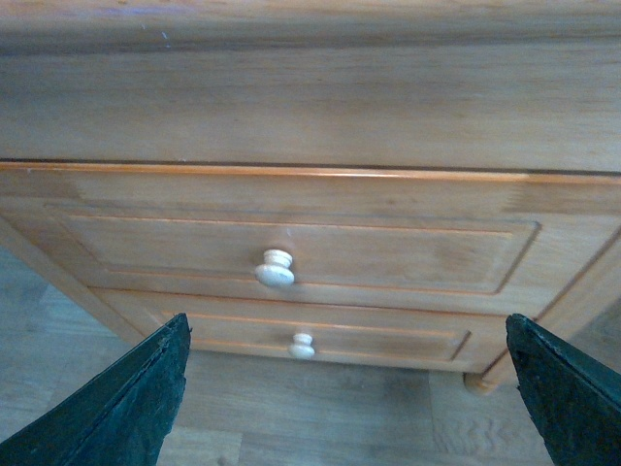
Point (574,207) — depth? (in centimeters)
18.4 cm
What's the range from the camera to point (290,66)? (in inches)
5.6 in
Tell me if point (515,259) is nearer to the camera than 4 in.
no
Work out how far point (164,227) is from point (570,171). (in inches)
8.6 in
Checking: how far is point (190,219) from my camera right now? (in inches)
9.0 in
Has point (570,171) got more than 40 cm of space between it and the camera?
no
